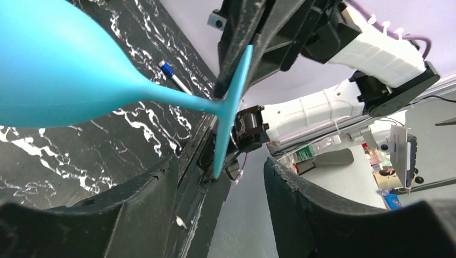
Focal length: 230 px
the blue marker horizontal side vs hand: left
remaining gripper advance to the blue marker: 37.0cm
